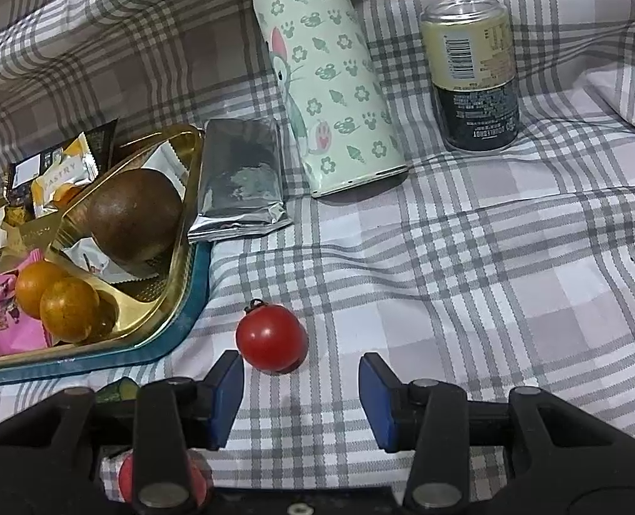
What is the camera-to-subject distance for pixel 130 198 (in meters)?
0.26

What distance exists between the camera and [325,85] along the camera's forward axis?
26.1cm

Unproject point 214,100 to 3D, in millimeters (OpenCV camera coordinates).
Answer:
(-85, -130, 366)

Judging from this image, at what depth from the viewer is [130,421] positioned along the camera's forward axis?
84 mm

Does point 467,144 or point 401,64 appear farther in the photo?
point 401,64

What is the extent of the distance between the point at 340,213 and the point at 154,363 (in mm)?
145

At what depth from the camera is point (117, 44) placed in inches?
13.25

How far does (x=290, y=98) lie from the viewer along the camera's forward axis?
276 millimetres

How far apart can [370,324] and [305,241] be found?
0.07 m

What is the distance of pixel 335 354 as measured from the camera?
9.18 inches

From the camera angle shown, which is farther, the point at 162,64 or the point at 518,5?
the point at 162,64

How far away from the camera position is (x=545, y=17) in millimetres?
242

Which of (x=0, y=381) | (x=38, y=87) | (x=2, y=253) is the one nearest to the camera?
(x=0, y=381)

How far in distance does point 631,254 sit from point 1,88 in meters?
0.47

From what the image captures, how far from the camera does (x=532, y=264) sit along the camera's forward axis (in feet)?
0.74

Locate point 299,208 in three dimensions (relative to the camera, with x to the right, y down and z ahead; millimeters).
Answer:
(-12, -31, 295)

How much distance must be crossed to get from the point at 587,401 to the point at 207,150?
0.932 feet
